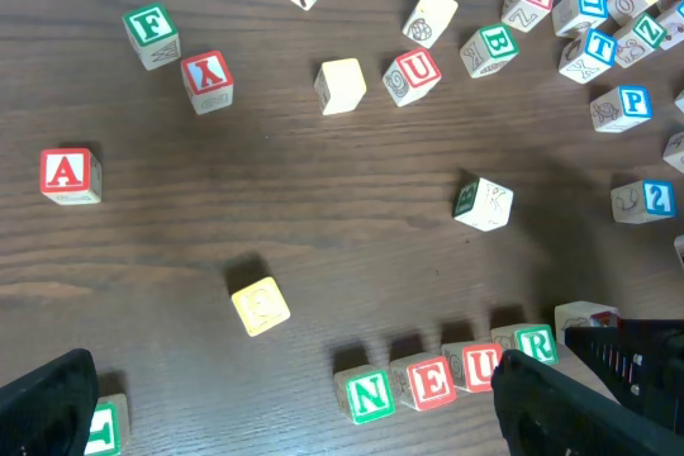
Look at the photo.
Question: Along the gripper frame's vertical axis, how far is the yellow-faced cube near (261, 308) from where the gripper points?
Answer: The gripper's vertical error to the yellow-faced cube near (261, 308), expressed in its own frame, is 9.4 cm down.

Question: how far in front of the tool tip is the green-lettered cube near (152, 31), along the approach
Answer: Roughly 25.9 cm ahead of the tips.

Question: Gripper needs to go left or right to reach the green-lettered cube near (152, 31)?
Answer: The green-lettered cube near (152, 31)? left.

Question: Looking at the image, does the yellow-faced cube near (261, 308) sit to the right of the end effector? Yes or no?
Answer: No

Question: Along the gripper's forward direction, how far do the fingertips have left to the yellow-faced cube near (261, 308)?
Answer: I'd say 14.8 cm.

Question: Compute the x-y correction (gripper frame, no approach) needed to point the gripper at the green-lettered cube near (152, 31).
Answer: Shift 10.1 cm to the left and 7.0 cm up.

